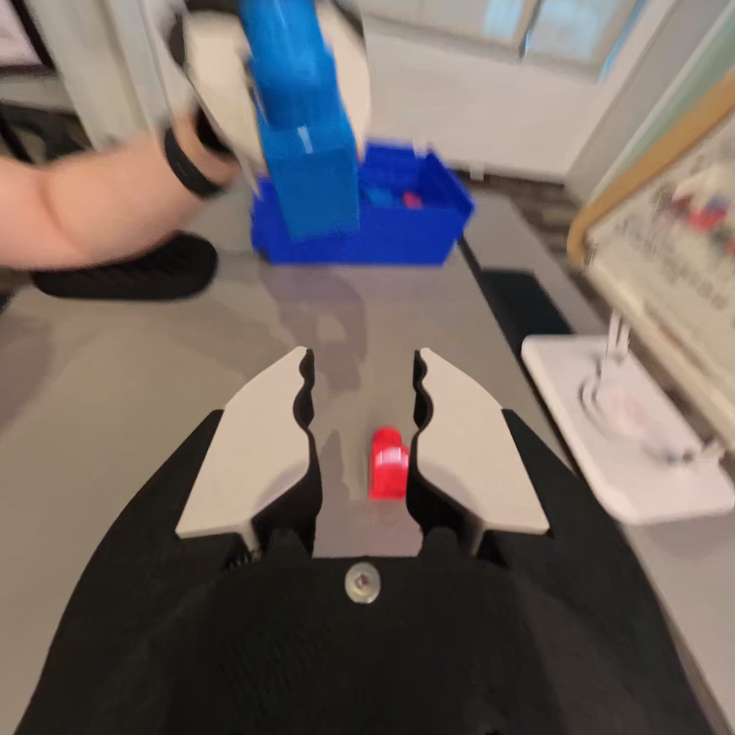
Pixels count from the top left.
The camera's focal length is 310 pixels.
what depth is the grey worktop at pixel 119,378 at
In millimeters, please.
Somewhere near 296 millimeters.

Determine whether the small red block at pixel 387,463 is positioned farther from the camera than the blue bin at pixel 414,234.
No.

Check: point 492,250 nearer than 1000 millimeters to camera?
Yes.

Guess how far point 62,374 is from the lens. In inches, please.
Looks like 11.4 inches.

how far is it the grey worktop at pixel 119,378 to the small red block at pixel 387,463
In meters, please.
That's roughly 0.268 meters.

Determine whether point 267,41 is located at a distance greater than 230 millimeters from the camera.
No.

